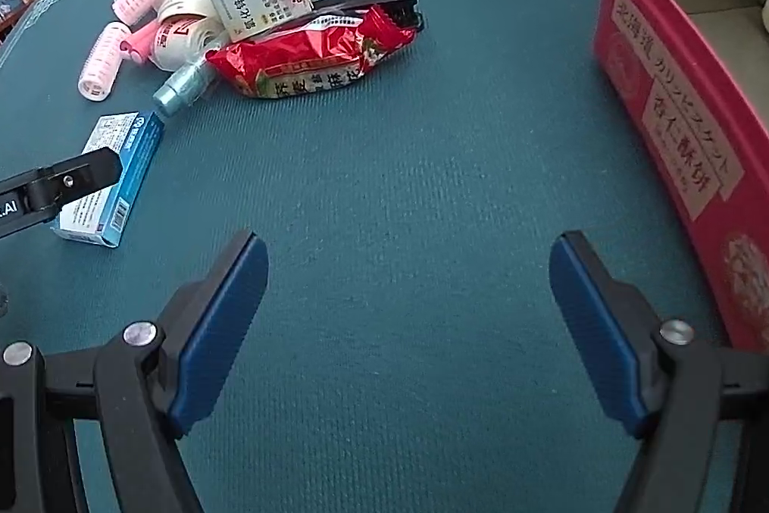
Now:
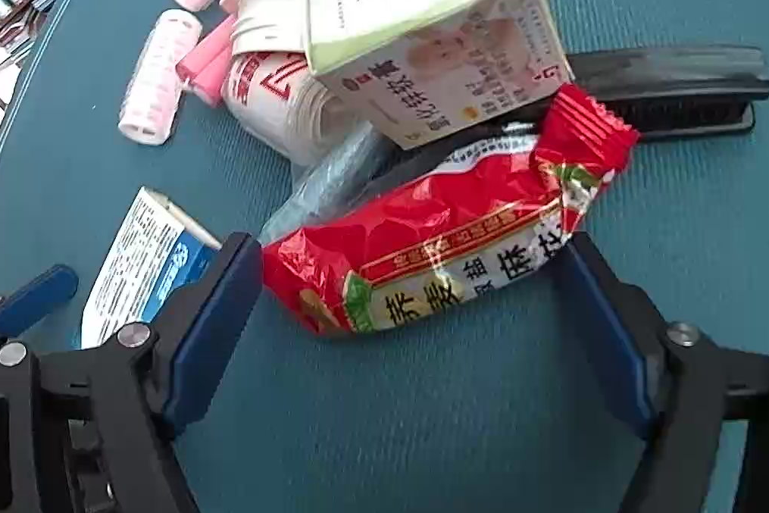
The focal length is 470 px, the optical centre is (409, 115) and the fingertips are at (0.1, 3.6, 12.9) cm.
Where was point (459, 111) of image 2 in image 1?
[259, 17]
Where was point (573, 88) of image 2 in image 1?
[319, 8]
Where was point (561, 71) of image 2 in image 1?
out of view
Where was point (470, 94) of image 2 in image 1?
[264, 5]
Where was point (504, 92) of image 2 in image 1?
[279, 7]
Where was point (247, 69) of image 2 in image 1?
[166, 28]
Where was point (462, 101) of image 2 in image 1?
[260, 9]
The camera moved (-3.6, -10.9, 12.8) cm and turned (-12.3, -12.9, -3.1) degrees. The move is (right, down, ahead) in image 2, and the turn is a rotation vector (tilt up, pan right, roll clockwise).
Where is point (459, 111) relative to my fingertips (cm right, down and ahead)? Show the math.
In image 1: (259, 17)
Lens distortion: small
With the camera's turn undone = (259, 17) rotated by (12.3, 12.9, 3.1) degrees = (372, -94)
Parallax in y = -94 - 111 = -205 px
Pixels from centre = -94 - 115 = -209 px
Depth = (focal length × move down - pixels from centre × move ahead) / parallax = (470 × (-10.9) - (-209) × 12.8) / (-205) = (-5123 - (-2675.2)) / (-205) = -2447.8 / (-205) = 11.9 cm
Right of the camera = (x - centre x) × depth / focal length = (459 - 409) × 11.9 / 470 = 1.3 cm
Down from the camera = (y - centre y) × depth / focal length = (111 - 115) × 11.9 / 470 = -0.1 cm
Offset = (right, down, depth) - fingertips = (1.3, -0.1, 11.9) - (0.1, 3.6, 12.9) = (1.2, -3.7, -1.0) cm
Between the fingers? no
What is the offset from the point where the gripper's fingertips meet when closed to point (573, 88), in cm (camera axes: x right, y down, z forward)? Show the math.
In image 1: (319, 8)
Lens distortion: small
With the camera's turn undone = (319, 8) rotated by (12.3, 12.9, 3.1) degrees = (433, -105)
Parallax in y = -105 - 88 = -193 px
Pixels from centre = -105 - 115 = -220 px
Depth = (focal length × move down - pixels from centre × move ahead) / parallax = (470 × (-10.9) - (-220) × 12.8) / (-193) = (-5123 - (-2816)) / (-193) = -2307 / (-193) = 12.0 cm
Right of the camera = (x - centre x) × depth / focal length = (573 - 409) × 12.0 / 470 = 4.2 cm
Down from the camera = (y - centre y) × depth / focal length = (88 - 115) × 12.0 / 470 = -0.7 cm
Offset = (right, down, depth) - fingertips = (4.2, -0.7, 12.0) - (0.1, 3.6, 12.9) = (4.1, -4.3, -0.9) cm
Between the fingers? no
